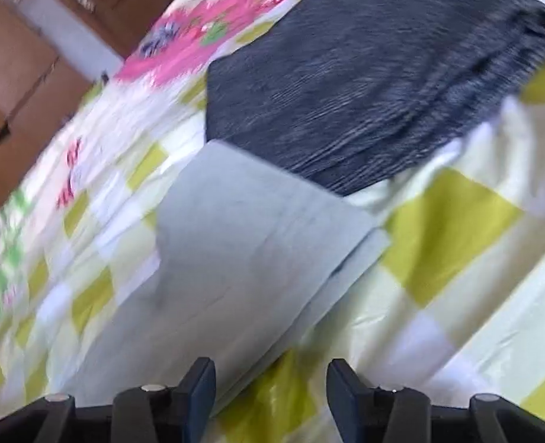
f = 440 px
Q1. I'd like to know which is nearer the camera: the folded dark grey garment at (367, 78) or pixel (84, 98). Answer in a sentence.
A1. Depth-wise, of the folded dark grey garment at (367, 78) and pixel (84, 98), the nearer is the folded dark grey garment at (367, 78).

